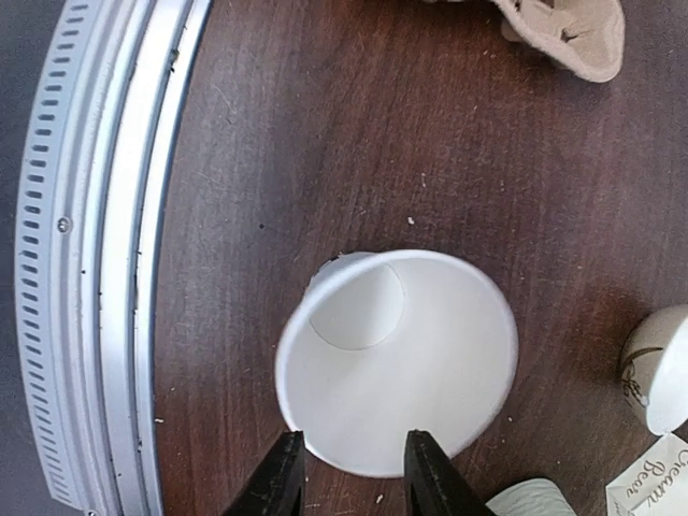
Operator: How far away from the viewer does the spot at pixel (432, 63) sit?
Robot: 21cm
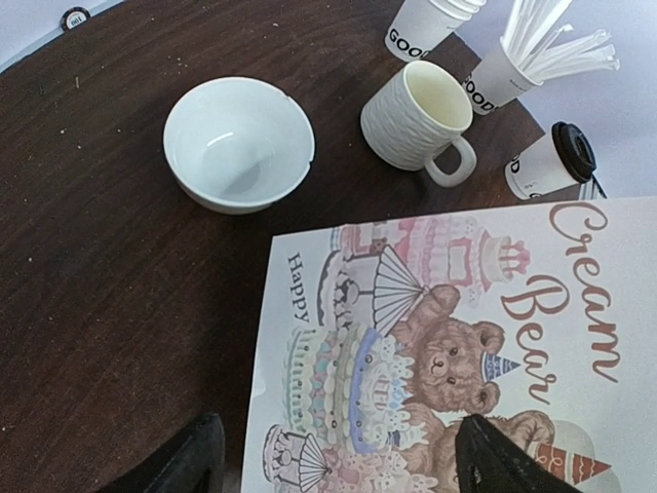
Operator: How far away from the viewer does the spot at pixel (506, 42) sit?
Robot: 36cm
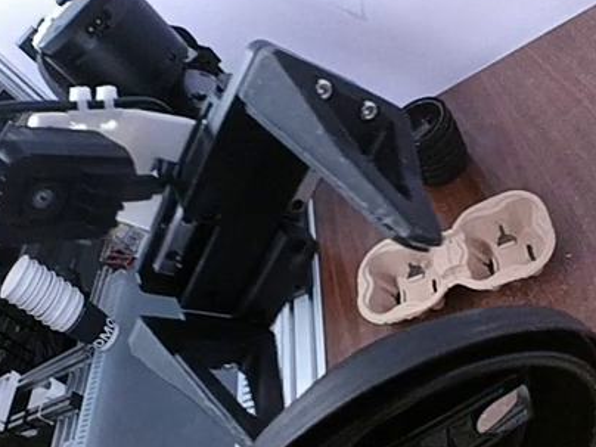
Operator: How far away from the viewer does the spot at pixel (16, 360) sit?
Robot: 251cm
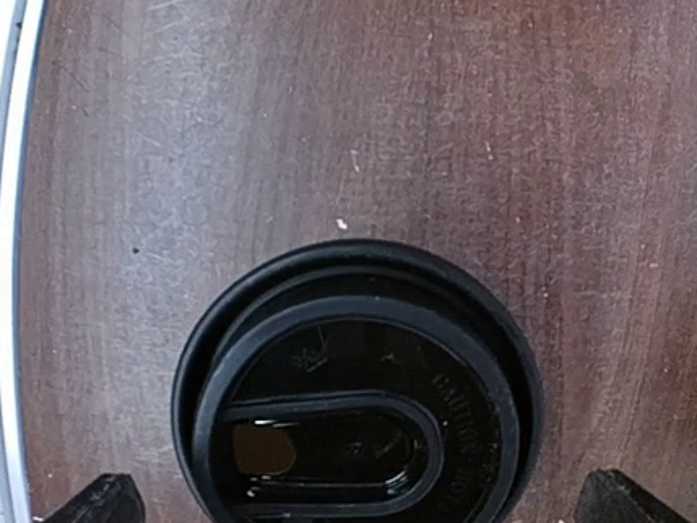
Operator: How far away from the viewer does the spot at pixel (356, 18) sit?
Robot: 22cm
